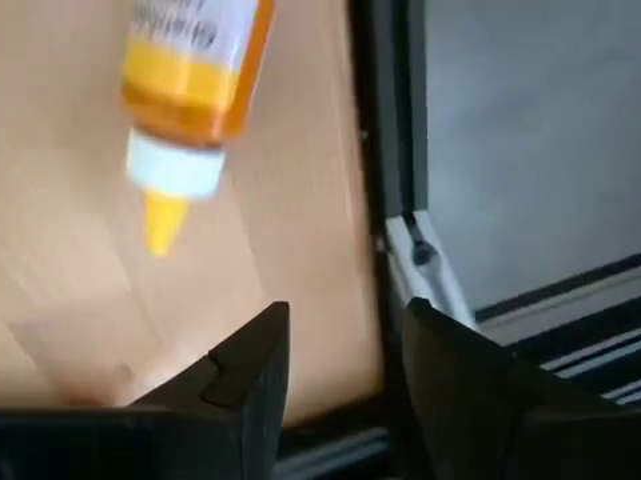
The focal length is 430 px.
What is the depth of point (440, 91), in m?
0.166
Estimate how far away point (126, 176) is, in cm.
14.7
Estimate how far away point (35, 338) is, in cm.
16.8
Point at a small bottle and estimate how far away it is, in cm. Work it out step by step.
Position in the image: (195, 47)
Opposite edges: (127, 109), (240, 133)
Apparent size = √((240 - 127)² + (133 - 109)²) = 116 px
Physical size ≈ 3.0 cm
Distance = focal length · physical size / apparent size = 430 · 3.0 / 116 = 11.1 cm
